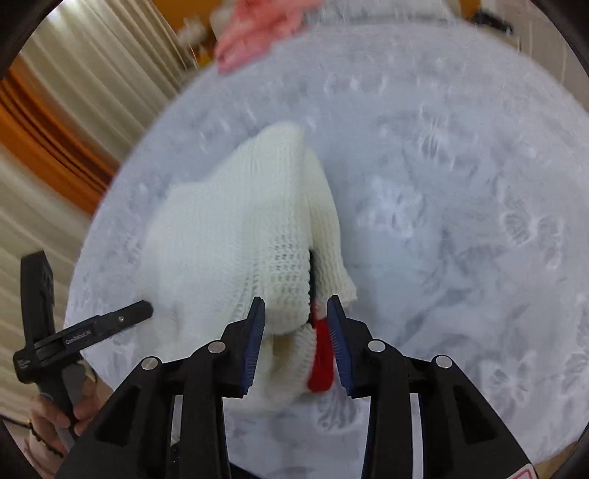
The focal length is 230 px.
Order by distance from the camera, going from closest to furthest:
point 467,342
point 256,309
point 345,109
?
point 256,309
point 467,342
point 345,109

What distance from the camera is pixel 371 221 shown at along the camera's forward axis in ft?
0.689

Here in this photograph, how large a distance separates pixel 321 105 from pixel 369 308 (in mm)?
332

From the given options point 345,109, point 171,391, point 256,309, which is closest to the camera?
point 171,391

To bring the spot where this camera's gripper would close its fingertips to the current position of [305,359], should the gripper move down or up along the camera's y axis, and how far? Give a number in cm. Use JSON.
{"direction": "down", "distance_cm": 3.5}

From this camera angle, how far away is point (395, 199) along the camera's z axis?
0.212m

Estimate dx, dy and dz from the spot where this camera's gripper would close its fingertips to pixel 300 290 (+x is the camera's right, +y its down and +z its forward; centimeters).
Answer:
(0.2, -1.1, 0.7)

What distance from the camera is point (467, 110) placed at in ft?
0.763

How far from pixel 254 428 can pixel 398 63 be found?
0.666 metres

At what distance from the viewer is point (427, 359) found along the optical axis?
5.51 inches

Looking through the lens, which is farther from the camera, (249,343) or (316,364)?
(316,364)

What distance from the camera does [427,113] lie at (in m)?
0.253

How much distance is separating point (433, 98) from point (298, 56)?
0.493 m

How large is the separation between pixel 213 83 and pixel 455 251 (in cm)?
92.6

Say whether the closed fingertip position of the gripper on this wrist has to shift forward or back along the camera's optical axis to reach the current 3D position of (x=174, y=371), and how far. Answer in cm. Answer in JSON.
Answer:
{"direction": "back", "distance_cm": 6.1}

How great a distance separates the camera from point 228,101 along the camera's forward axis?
49.1cm

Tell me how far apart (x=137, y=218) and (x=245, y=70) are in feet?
2.078

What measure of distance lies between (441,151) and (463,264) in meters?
0.145

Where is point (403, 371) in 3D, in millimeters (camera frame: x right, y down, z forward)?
(36, 41, 63)

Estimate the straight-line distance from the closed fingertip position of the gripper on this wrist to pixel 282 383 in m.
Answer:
0.055

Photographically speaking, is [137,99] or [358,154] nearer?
[358,154]

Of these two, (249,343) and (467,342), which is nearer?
(249,343)

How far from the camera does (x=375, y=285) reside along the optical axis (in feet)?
0.601

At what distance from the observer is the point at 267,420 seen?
0.518 feet

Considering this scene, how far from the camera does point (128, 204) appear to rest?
1.409 ft

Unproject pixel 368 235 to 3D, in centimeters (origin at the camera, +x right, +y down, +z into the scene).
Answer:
(6.7, -1.1, 20.5)

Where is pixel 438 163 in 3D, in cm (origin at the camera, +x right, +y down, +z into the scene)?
(16.4, -9.7, 21.3)
